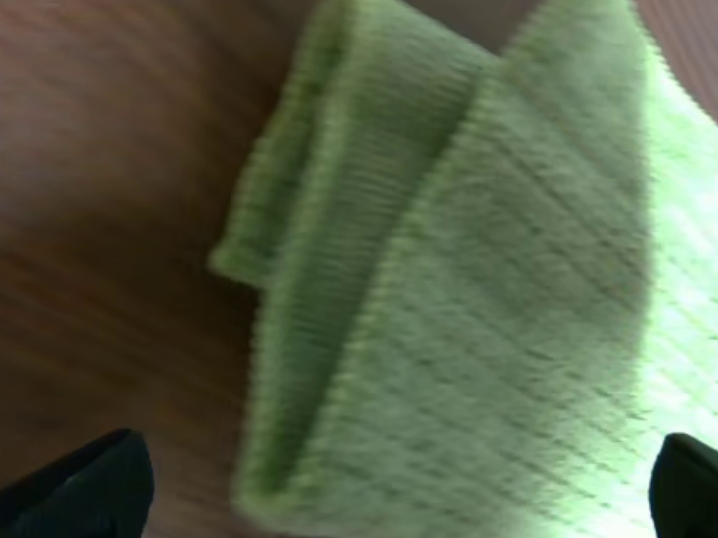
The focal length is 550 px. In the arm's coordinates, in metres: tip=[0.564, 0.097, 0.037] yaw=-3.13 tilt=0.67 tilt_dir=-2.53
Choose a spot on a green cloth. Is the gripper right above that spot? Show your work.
Green cloth: at (513, 241)
Where the gripper would land: (375, 450)
Error right in the image ≈ 0.030 m
Error up in the image ≈ 0.038 m
Image right, in the arm's axes = (cos(yaw), sin(yaw)) = (cos(-3.13), sin(-3.13)) = (-1.000, -0.012)
Image up, in the arm's axes = (-sin(yaw), cos(yaw)) = (0.012, -1.000)
Move = error right · image right + error up · image up = 0.030 · (-1.000, -0.012) + 0.038 · (0.012, -1.000) = (-0.030, -0.038) m
Target = tip + move = (0.564, 0.097) + (-0.030, -0.038) = (0.534, 0.059) m
Distance to move = √((-0.030)² + (-0.038)²) = 0.048 m
Lined up (within 0.02 m)? 0.048 ≥ 0.02, so no
